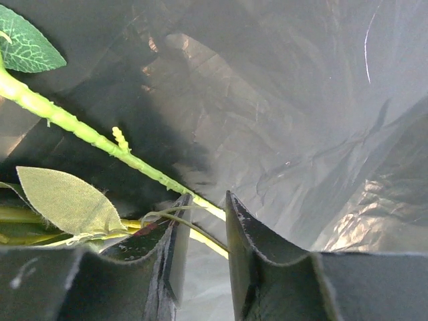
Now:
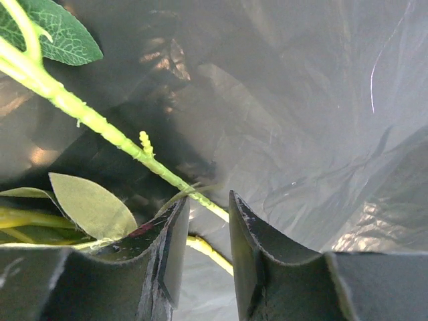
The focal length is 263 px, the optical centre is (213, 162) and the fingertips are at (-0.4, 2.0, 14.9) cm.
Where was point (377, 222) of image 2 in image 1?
[380, 200]
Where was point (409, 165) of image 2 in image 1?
[412, 138]
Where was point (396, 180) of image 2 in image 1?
[399, 155]
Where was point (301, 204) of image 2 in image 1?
[297, 185]
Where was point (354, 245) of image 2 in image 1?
[357, 225]
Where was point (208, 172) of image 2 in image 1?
[190, 154]
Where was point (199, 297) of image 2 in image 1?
[197, 285]
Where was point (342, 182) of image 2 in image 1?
[340, 160]
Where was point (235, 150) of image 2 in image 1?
[218, 128]
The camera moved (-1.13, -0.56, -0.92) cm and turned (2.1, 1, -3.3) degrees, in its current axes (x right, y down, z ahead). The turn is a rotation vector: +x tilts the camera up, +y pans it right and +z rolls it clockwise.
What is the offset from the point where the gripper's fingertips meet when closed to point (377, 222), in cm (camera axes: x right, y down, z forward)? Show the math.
Same point in image 1: (380, 200)
Lens distortion: small
Corrected for the turn = (380, 200) rotated by (-2.1, -1, 3.3) degrees = (372, 219)
Disparity in x = 372 − 377 = -5 px, too small to triangulate
Depth by eye ≈ 30.0 cm
Right of the camera ≈ 18.9 cm
Down from the camera ≈ 6.9 cm
Offset = (right, down, depth) − fingertips = (18.9, 6.9, 30.0) − (-0.4, 2.0, 14.9) = (19.3, 4.9, 15.1) cm
Would the fingertips close on that exact spot? no
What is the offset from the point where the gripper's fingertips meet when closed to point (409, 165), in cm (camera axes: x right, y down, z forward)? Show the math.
Same point in image 1: (412, 138)
Lens distortion: small
Corrected for the turn = (412, 138) rotated by (-2.1, -1, 3.3) degrees = (405, 159)
Disparity in y = 159 − 165 = -6 px, too small to triangulate
Depth by eye ≈ 28.0 cm
Right of the camera ≈ 21.2 cm
Down from the camera ≈ 0.3 cm
Offset = (right, down, depth) − fingertips = (21.2, 0.3, 28.0) − (-0.4, 2.0, 14.9) = (21.6, -1.7, 13.1) cm
Would the fingertips close on that exact spot? no
